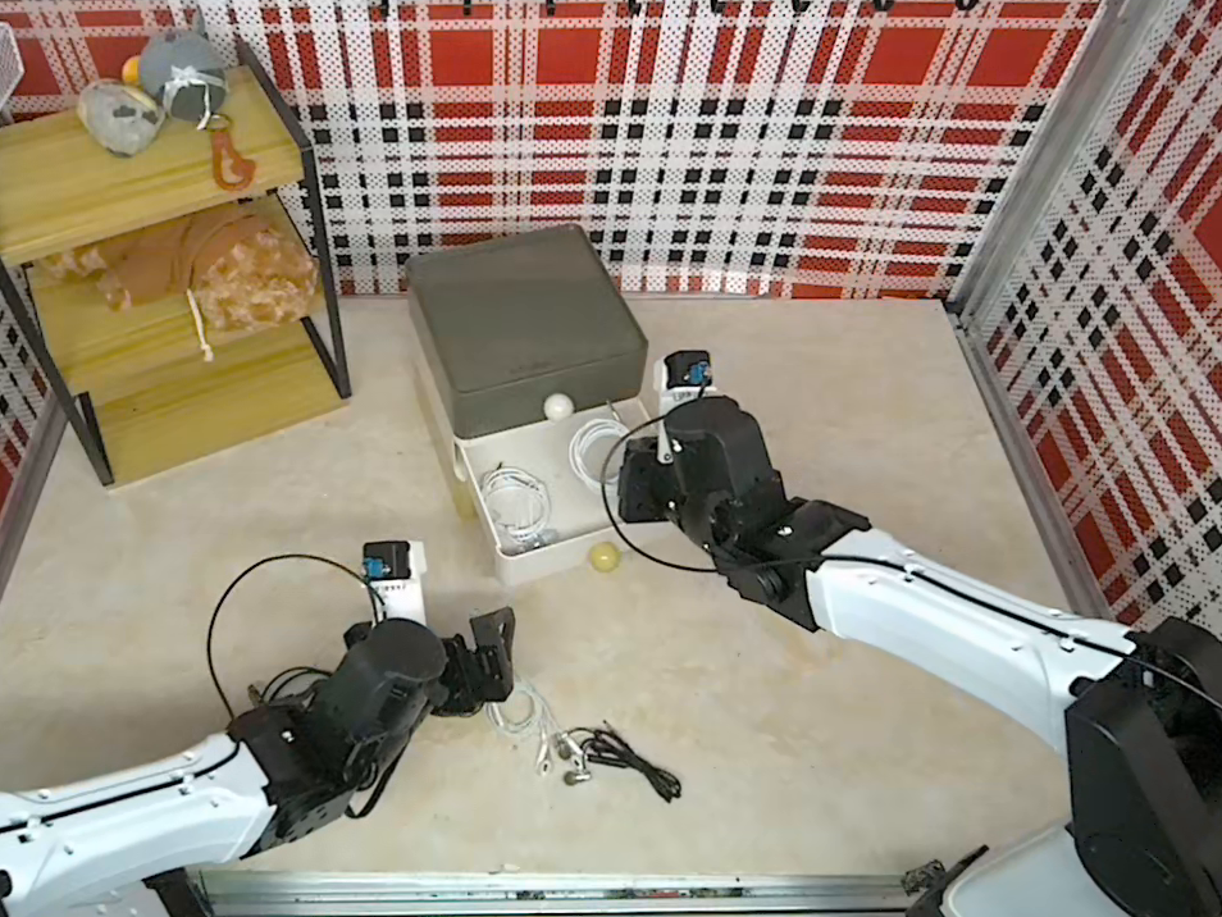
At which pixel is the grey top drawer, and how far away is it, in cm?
(519, 325), 92.3 cm
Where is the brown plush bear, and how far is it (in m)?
(245, 267), 0.901 m
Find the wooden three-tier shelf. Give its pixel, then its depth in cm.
(178, 281), 92.3 cm
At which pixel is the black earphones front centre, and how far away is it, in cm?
(601, 747), 86.8 cm
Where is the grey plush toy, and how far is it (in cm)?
(185, 69), 87.6 cm
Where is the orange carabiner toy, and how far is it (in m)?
(232, 170), 0.871 m
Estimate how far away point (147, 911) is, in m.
0.634
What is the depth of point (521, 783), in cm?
85.6
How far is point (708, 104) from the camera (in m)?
1.067
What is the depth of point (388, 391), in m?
1.155
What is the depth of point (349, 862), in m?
0.812
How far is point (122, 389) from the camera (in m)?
1.136
